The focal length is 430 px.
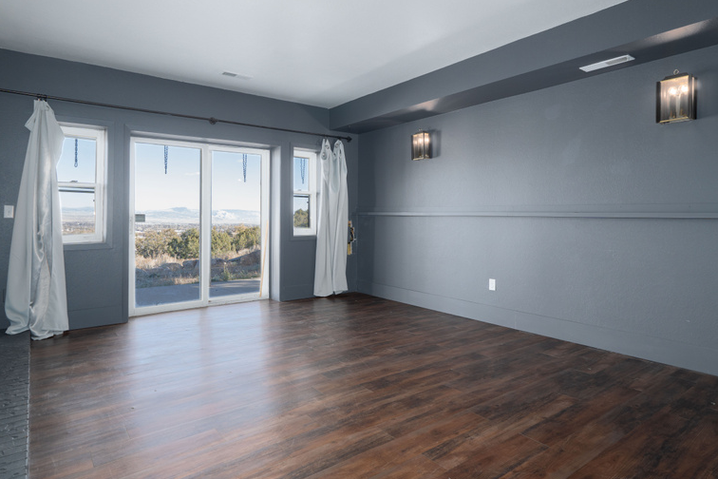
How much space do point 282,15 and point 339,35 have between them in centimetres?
59

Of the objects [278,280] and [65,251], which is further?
[278,280]

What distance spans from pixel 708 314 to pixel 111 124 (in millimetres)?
5582

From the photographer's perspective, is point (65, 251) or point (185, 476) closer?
point (185, 476)

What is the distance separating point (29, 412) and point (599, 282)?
14.5 ft

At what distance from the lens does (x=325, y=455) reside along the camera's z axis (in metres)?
2.13

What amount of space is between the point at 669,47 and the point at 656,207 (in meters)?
1.22

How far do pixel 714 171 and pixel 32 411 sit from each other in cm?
489

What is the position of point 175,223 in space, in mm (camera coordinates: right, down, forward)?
(-2221, -191, 5006)

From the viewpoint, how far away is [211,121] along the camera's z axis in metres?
4.97

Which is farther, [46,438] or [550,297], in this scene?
[550,297]

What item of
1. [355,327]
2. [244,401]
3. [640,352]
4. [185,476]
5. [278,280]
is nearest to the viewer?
[185,476]

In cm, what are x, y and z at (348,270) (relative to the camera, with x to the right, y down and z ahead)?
(-19, 46, 653)

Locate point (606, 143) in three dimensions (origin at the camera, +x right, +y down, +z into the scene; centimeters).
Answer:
(216, -85, 395)

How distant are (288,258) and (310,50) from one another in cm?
278

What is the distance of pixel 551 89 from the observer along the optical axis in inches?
169

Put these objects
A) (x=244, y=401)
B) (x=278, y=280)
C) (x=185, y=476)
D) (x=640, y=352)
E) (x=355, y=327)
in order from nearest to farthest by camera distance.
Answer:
(x=185, y=476), (x=244, y=401), (x=640, y=352), (x=355, y=327), (x=278, y=280)

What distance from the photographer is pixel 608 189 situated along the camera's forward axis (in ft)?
13.0

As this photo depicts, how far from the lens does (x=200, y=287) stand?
5.25 metres

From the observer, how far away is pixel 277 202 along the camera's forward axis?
18.9 ft

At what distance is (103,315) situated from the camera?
435 cm

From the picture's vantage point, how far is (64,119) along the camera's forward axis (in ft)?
13.3

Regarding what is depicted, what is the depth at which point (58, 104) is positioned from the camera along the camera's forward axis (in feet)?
13.2
